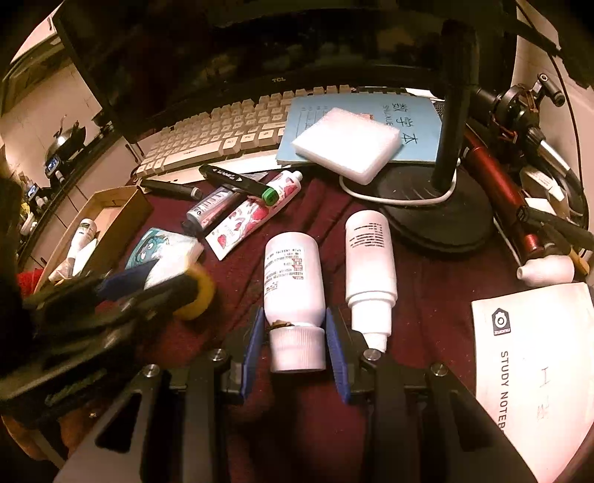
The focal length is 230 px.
[request] If this photo were printed on thin paper and viewed through the back against a light, would the blue notebook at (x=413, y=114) appear to the right or left of the white pill bottle at (x=293, y=287)?
[reply] Left
[request] Cropping in from just one edge, from which edge, top or bottom, would the white pill bottle at (x=293, y=287) survive longer than the blue notebook?
[reply] Top
[request] Going left to right through the image, is the blue notebook the first of the white pill bottle at (x=293, y=287) and the blue notebook you would count?
[reply] No
[request] To focus on the white pill bottle at (x=293, y=287) instead of the blue notebook, should a photographer set the lens nearer or farther?
[reply] Nearer
[request] Pulled directly away from the camera, would the white pill bottle at (x=293, y=287) lead the way ahead of the blue notebook?
[reply] No
